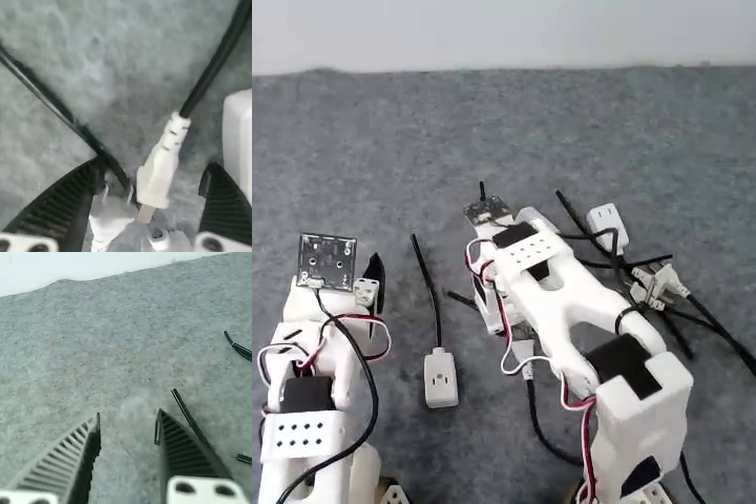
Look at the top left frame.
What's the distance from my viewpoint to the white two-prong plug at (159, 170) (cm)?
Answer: 11.0 centimetres, roughly.
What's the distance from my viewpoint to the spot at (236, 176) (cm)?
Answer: 11.5 centimetres, roughly.
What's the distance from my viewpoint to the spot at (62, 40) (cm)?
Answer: 9.0 centimetres, roughly.
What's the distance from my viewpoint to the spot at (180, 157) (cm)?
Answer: 11.9 centimetres, roughly.
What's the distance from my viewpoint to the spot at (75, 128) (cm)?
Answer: 10.6 centimetres, roughly.
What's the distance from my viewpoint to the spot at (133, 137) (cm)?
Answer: 11.2 centimetres, roughly.
